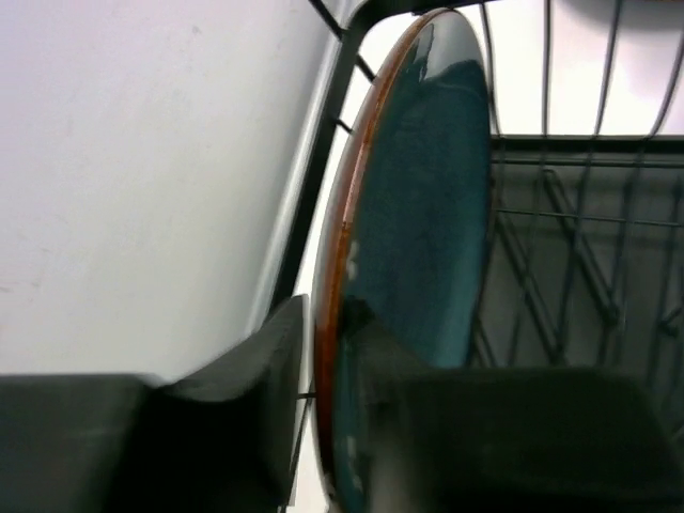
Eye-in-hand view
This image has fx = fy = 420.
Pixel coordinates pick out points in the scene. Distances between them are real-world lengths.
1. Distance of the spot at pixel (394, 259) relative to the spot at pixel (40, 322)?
Taking depth into account, the spot at pixel (40, 322) and the spot at pixel (394, 259) are 265 mm apart.
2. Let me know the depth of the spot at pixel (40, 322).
In this image, the depth of the spot at pixel (40, 322) is roughly 288 mm.
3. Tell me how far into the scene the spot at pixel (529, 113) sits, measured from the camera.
The spot at pixel (529, 113) is at a depth of 335 mm.
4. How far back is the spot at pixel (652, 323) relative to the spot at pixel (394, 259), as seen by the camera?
Along the viewing axis, the spot at pixel (652, 323) lies beyond the spot at pixel (394, 259) by 86 mm.
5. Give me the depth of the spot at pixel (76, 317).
The scene depth at the spot at pixel (76, 317) is 307 mm.
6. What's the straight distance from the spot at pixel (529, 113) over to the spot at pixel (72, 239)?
The spot at pixel (72, 239) lies at a distance from the spot at pixel (529, 113) of about 361 mm.
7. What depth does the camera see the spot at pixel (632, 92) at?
The z-distance from the camera to the spot at pixel (632, 92) is 305 mm.
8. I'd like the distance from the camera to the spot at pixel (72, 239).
Measured from the camera, the spot at pixel (72, 239) is 297 mm away.
